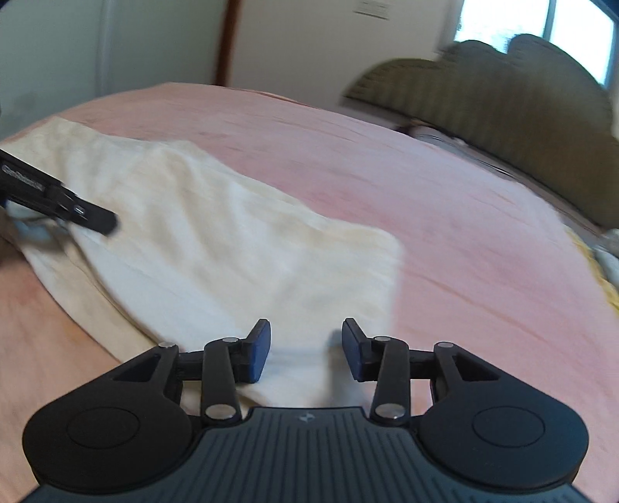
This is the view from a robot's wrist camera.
farther item, the spot at (420, 135) vs the spot at (457, 198) ... spot at (420, 135)
farther item, the spot at (546, 149) vs the spot at (247, 27) ... spot at (247, 27)
distance from camera to the spot at (512, 166) (millimeters) ... 1135
camera-to-spot at (317, 33) distance (millimeters) ... 1139
distance from camera to the spot at (334, 64) (millimeters) ... 1221
direct distance the spot at (420, 135)–the spot at (512, 166) (millimeters) ... 598
